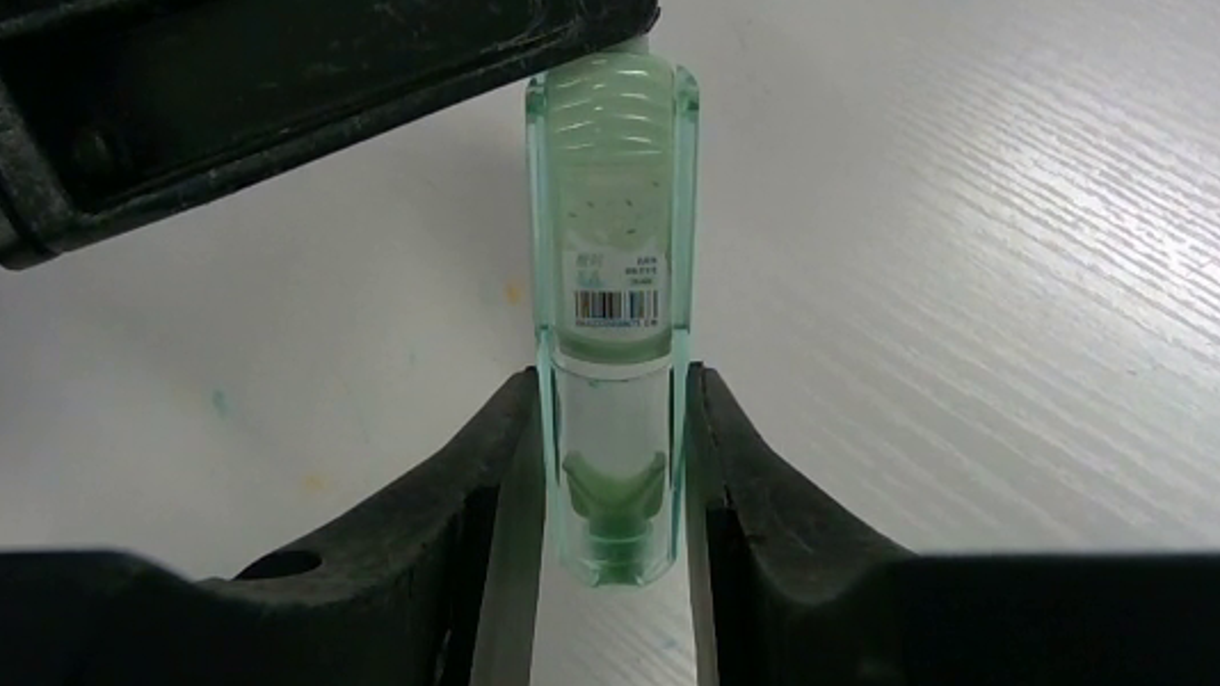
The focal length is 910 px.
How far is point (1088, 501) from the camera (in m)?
0.19
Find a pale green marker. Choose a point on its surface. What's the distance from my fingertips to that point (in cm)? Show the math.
Where the fingertips would meet: at (617, 394), depth ≈ 14.9 cm
Pale green marker: at (611, 115), depth ≈ 13.9 cm
Forward = object depth - fingertip depth = 13.9 - 14.9 = -1.0 cm
Right of the fingertips ≈ -0.1 cm
Down from the fingertips ≈ -4.4 cm
Straight-line distance = √(forward² + right² + down²) = √((-1.0)² + (-0.1)² + (-4.4)²) = 4.5 cm
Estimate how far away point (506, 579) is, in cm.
10.0
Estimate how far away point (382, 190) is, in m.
0.23
